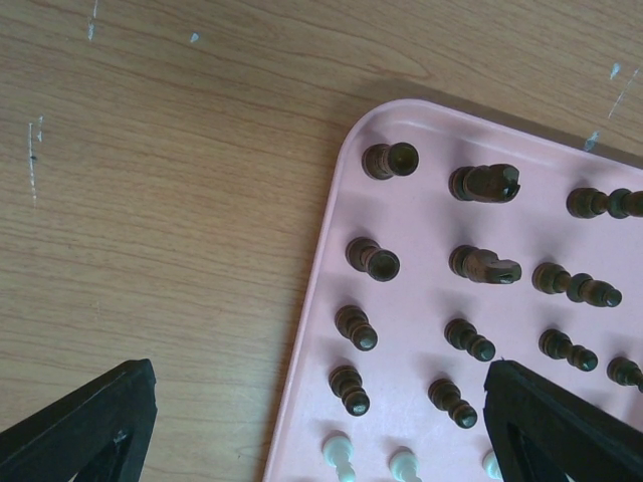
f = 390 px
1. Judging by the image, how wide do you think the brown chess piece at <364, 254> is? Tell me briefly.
roughly 0.01 meters
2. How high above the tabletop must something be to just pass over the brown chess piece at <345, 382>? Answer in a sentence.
Its top is 0.03 meters up.
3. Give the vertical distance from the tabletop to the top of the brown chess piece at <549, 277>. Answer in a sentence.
Its top is 0.04 meters up.
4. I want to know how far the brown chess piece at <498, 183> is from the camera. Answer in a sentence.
The depth is 0.16 meters.
